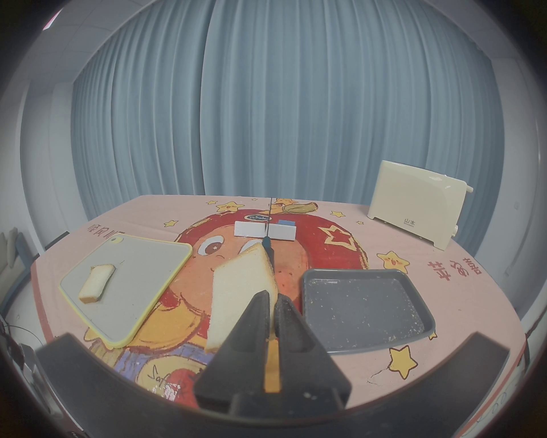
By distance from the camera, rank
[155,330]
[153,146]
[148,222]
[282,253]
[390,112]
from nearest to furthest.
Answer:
[155,330], [282,253], [148,222], [390,112], [153,146]

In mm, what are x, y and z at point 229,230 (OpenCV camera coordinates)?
(-91, 23, 299)

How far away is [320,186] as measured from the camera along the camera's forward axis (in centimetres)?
90.5

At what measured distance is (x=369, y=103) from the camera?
64.8 centimetres

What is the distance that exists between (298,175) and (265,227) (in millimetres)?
721

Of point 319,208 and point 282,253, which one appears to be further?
point 319,208

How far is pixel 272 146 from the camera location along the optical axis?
0.86m

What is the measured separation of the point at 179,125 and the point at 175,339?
1.22 metres

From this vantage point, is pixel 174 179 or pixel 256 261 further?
pixel 174 179

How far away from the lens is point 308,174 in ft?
2.94

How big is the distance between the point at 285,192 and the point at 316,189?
0.21 meters

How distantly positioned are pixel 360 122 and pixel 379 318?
0.98 meters

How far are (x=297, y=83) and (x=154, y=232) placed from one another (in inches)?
38.71

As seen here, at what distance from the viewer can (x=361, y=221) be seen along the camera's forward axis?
34.1cm

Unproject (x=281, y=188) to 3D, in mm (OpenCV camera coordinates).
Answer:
(56, -205, 969)

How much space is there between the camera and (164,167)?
100.9cm

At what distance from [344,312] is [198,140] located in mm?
1152

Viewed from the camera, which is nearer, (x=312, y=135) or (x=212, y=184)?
(x=312, y=135)

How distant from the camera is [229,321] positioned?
0.08 metres

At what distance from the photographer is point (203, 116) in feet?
2.56

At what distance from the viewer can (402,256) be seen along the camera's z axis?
21.5 centimetres

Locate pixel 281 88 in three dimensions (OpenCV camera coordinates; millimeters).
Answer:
(45, -780, 706)

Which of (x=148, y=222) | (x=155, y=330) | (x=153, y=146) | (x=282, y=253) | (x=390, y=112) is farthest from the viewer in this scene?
(x=153, y=146)
